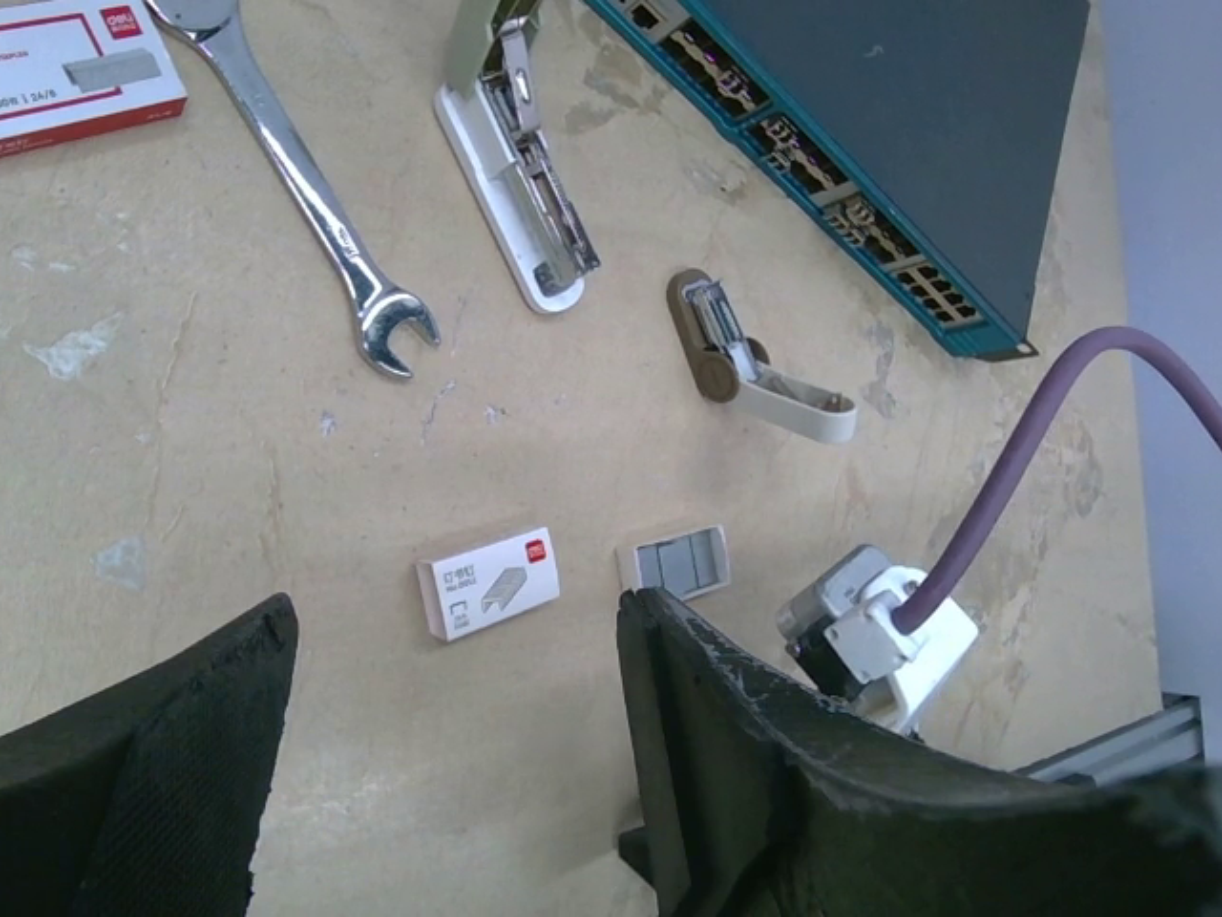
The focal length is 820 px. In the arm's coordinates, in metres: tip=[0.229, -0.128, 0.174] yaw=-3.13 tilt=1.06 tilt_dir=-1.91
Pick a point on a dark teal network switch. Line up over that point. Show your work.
Dark teal network switch: pixel (886, 100)
Going straight down, the gripper lands at: (246, 588)
Offset right in the image ≈ 0.313 m
Offset up in the image ≈ 0.257 m
Image right, in the arm's axes = (cos(yaw), sin(yaw)) = (cos(-3.13), sin(-3.13)) = (-1.000, -0.012)
Image up, in the arm's axes = (-sin(yaw), cos(yaw)) = (0.012, -1.000)
Move = offset right × image right + offset up × image up = 0.313 × (-1.000, -0.012) + 0.257 × (0.012, -1.000) = (-0.310, -0.261) m
Goal = tip + move = (0.229, -0.128) + (-0.310, -0.261) = (-0.081, -0.389) m
Distance to move = √((-0.310)² + (-0.261)²) = 0.405 m
Lined up to begin with (within 0.02 m)? 0.405 ≥ 0.02, so no
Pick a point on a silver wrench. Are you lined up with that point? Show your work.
Silver wrench: pixel (386, 310)
Going straight down, the gripper lands at: (246, 588)
Offset right in the image ≈ 0.047 m
Offset up in the image ≈ 0.106 m
Image right, in the arm's axes = (cos(yaw), sin(yaw)) = (cos(-3.13), sin(-3.13)) = (-1.000, -0.012)
Image up, in the arm's axes = (-sin(yaw), cos(yaw)) = (0.012, -1.000)
Move = offset right × image right + offset up × image up = 0.047 × (-1.000, -0.012) + 0.106 × (0.012, -1.000) = (-0.046, -0.107) m
Goal = tip + move = (0.229, -0.128) + (-0.046, -0.107) = (0.183, -0.235) m
Distance to move = √((-0.046)² + (-0.107)²) = 0.116 m
Lined up (within 0.02 m)? 0.116 ≥ 0.02, so no
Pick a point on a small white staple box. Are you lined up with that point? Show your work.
Small white staple box: pixel (54, 71)
Going straight down, the gripper lands at: (246, 588)
Offset right in the image ≈ -0.071 m
Offset up in the image ≈ 0.160 m
Image right, in the arm's axes = (cos(yaw), sin(yaw)) = (cos(-3.13), sin(-3.13)) = (-1.000, -0.012)
Image up, in the arm's axes = (-sin(yaw), cos(yaw)) = (0.012, -1.000)
Move = offset right × image right + offset up × image up = -0.071 × (-1.000, -0.012) + 0.160 × (0.012, -1.000) = (0.073, -0.159) m
Goal = tip + move = (0.229, -0.128) + (0.073, -0.159) = (0.302, -0.287) m
Distance to move = √(0.073² + (-0.159)²) = 0.175 m
Lined up (within 0.02 m)? 0.175 ≥ 0.02, so no
